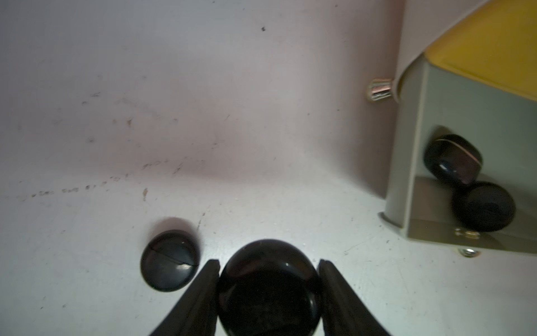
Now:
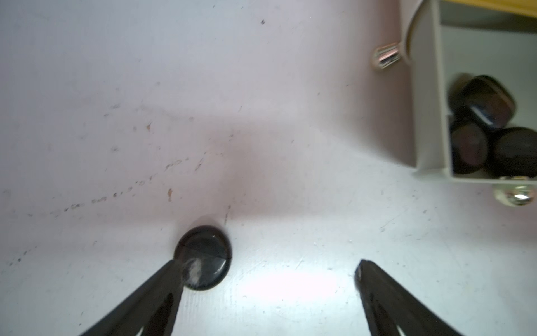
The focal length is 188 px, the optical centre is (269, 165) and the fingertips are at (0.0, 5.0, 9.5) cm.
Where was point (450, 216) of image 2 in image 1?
[409, 249]
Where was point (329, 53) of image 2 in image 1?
[325, 74]
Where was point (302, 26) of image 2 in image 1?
[303, 41]
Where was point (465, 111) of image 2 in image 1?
[435, 168]
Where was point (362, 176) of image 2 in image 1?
[336, 201]
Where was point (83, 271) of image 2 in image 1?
[48, 258]
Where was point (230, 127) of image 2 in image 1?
[214, 134]
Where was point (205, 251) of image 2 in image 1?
[173, 257]
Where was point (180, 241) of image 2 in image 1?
[150, 242]
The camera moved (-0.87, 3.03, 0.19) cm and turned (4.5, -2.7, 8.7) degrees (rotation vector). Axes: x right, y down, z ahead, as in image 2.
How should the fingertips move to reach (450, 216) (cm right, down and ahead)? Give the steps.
Match in image 1: (409, 249)
Lens distortion: small, but non-square pixels can throw off triangulation
Estimated depth ≈ 20.9 cm
Right of the camera ≈ 20.2 cm
Down from the camera ≈ 5.3 cm
Offset = (right, down, depth) - fingertips = (20.2, 5.3, 20.9) - (0.0, 5.0, 9.5) = (20.2, 0.3, 11.4) cm
Would closing now pinch that exact spot? no
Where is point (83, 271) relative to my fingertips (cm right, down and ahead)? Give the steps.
Match in image 1: (48, 258)
Lens distortion: small
Without the rotation = (48, 258) rotated by (-4.5, 2.7, -8.7) degrees = (75, 304)
Disparity in y = 304 - 271 = 33 px
Pixels from centre = 304 - 165 = 139 px
Depth = (focal length · move down - pixels from centre · move ahead) / disparity = (188 · 3.03 - 139 · 0.19) / 33 = (569.64 - 26.41) / 33 = 543.23 / 33 = 16.5 cm
Right of the camera ≈ -16.4 cm
Down from the camera ≈ 8.8 cm
Offset = (right, down, depth) - fingertips = (-16.4, 8.8, 16.5) - (0.0, 5.0, 9.5) = (-16.4, 3.8, 7.0) cm
Would closing now pinch that exact spot? no
